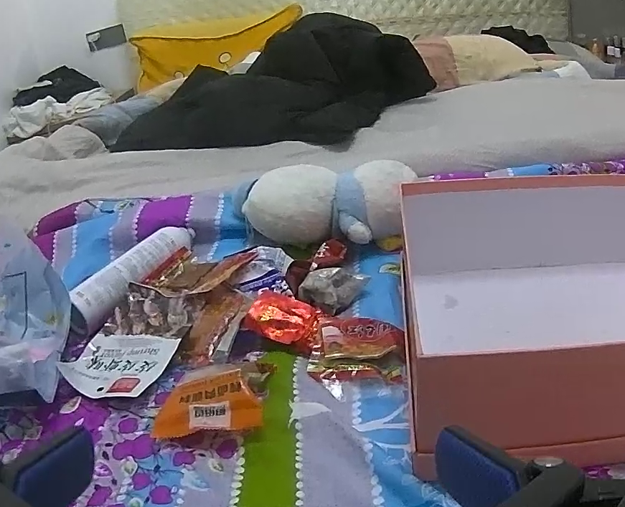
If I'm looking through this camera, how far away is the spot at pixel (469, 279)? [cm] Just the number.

60.5

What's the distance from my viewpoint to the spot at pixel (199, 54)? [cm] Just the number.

186.6

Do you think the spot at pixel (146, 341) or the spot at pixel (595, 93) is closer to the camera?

spot at pixel (146, 341)

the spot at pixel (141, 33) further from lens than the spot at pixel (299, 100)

yes

